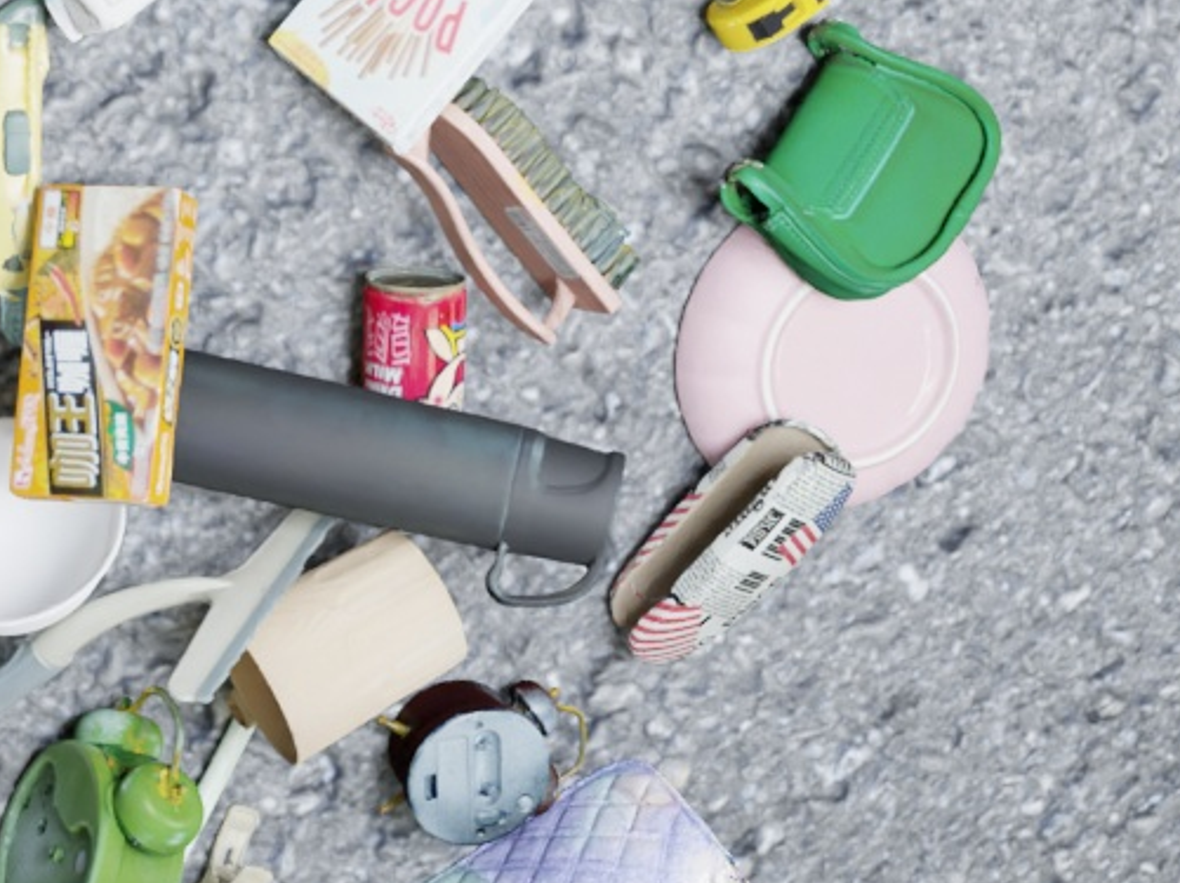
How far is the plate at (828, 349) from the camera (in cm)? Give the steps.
Edge pixels: (673, 364), (988, 364)
Real size parallel to the image plane ≈ 17.6 cm
Size in the image = 988 - 673 = 315 px
Focal length ≈ 2160 px
Depth = focal length · real size / size in the image = 2160 · 17.6 / 315 = 120.7 cm
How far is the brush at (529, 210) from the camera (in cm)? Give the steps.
Edge pixels: (440, 111), (612, 312)
Real size parallel to the image plane ≈ 13.6 cm
Size in the image = √((612 - 440)² + (312 - 111)²) = 265 px
Depth = focal length · real size / size in the image = 2160 · 13.6 / 265 = 110.9 cm
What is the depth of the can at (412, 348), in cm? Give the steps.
Edge pixels: (416, 268), (417, 402)
Real size parallel to the image plane ≈ 7.0 cm
Size in the image = √((417 - 416)² + (402 - 268)²) = 134 px
Depth = focal length · real size / size in the image = 2160 · 7.0 / 134 = 112.8 cm
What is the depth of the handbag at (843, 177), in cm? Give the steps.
Edge pixels: (940, 69), (816, 290)
Real size parallel to the image plane ≈ 13.3 cm
Size in the image = √((940 - 816)² + (290 - 69)²) = 253 px
Depth = focal length · real size / size in the image = 2160 · 13.3 / 253 = 113.5 cm
